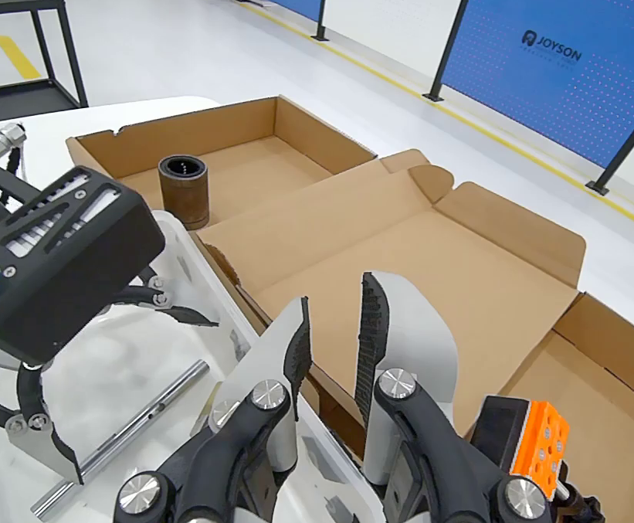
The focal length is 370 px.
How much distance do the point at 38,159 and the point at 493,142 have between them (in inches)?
97.88

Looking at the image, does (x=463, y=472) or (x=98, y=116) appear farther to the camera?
(x=98, y=116)

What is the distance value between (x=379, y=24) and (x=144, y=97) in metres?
1.870

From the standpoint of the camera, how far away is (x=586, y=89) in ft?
6.946

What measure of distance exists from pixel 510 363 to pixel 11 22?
12.146 feet

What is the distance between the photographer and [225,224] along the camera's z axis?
0.369 metres

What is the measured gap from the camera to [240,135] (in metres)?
0.603

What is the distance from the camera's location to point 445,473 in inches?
2.61

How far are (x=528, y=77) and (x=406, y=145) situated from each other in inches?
38.29

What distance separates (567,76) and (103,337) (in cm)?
273.9

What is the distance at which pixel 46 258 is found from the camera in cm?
12.7

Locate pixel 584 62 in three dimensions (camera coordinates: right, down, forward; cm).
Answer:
(152.2, -115.2, 207.9)

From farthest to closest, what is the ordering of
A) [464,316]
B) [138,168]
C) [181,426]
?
[138,168], [464,316], [181,426]

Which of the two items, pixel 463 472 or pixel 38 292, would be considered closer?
pixel 463 472

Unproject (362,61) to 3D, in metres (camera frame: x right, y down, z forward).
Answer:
(0.336, -1.594, 3.149)

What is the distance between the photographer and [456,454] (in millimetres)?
70

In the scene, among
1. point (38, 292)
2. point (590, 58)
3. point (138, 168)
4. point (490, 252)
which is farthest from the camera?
point (590, 58)

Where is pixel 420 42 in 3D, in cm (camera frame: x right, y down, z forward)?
(72.3, -157.8, 278.8)

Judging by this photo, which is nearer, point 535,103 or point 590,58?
point 590,58

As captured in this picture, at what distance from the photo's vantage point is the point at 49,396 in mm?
299

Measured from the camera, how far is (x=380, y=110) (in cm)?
249.8

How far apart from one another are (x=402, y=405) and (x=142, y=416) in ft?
0.898

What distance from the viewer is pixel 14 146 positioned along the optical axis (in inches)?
8.84
